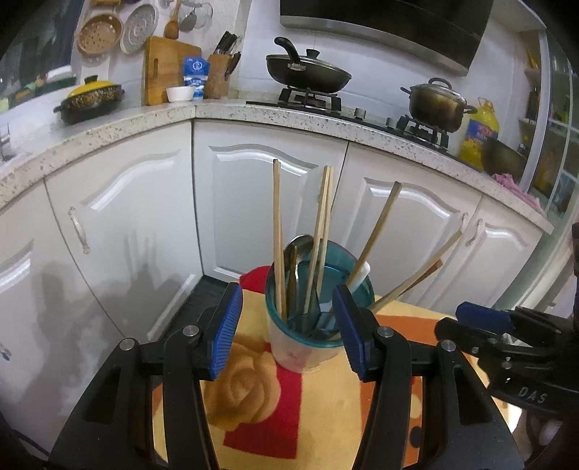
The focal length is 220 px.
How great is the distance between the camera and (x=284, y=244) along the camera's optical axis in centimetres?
73.7

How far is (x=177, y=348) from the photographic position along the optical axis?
0.067 m

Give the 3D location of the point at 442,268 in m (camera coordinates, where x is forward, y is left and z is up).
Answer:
(0.635, -0.542, -0.110)

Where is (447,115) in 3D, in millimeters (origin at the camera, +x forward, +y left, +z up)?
(540, -564, 424)

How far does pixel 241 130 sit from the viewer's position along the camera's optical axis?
1.809ft

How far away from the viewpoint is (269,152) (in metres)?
0.574

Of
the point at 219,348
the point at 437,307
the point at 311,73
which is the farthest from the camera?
the point at 437,307

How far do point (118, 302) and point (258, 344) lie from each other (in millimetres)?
419

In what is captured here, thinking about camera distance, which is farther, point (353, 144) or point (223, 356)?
point (353, 144)

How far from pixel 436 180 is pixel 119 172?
30.49 inches

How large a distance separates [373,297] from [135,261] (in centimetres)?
55.9

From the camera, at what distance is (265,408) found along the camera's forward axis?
0.699 ft

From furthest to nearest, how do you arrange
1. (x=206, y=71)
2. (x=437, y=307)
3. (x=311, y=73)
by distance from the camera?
1. (x=437, y=307)
2. (x=206, y=71)
3. (x=311, y=73)

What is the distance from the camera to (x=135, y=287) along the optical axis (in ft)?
1.650

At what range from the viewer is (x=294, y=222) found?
26.82 inches

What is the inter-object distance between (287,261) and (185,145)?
1.756ft

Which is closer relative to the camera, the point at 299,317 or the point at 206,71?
the point at 299,317

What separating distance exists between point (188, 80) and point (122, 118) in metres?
0.515

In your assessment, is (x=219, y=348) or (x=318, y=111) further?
(x=318, y=111)

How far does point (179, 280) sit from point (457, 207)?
96.8 centimetres

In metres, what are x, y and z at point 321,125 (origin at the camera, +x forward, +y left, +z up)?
(0.479, -0.082, 0.266)

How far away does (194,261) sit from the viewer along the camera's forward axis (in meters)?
0.851

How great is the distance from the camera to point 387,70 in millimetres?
756
